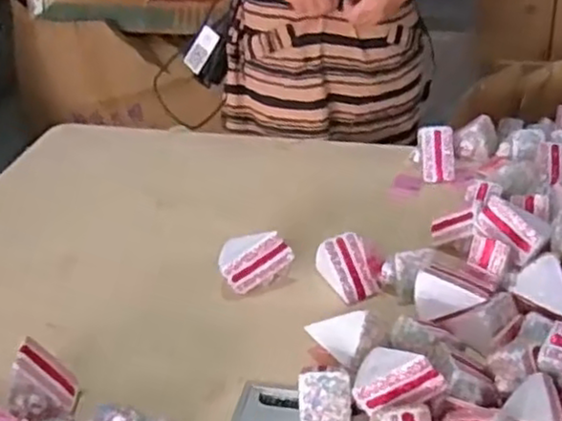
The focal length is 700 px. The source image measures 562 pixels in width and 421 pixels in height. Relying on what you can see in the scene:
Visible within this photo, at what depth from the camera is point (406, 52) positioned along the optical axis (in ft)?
4.440

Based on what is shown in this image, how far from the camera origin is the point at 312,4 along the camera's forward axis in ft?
3.996

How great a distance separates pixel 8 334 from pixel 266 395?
0.362 metres

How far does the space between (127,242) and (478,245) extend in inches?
21.98

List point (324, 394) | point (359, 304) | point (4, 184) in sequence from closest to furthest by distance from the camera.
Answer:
point (324, 394)
point (359, 304)
point (4, 184)

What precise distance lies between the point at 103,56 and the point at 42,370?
192.7 cm

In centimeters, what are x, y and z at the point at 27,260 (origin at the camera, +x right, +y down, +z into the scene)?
(-36.8, 7.5, 106.5)

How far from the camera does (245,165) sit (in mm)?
1314

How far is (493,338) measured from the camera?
79.8 cm

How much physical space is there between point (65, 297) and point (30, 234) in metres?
0.168

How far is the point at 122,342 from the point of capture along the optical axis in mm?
928

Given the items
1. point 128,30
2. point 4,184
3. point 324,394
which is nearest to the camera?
point 324,394

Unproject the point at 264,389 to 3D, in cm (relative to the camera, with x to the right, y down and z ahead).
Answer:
(-1.9, 20.9, 80.7)

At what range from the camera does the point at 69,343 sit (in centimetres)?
91.7

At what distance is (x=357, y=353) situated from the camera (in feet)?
2.487

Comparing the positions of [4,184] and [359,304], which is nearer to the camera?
[359,304]

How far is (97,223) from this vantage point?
1183mm

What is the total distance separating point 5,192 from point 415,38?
0.794 m

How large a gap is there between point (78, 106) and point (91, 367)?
73.26 inches

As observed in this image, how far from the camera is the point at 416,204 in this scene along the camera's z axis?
114.2cm

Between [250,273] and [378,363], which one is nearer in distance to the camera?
[378,363]

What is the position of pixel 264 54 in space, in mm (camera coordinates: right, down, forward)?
(-28, -286, 1342)
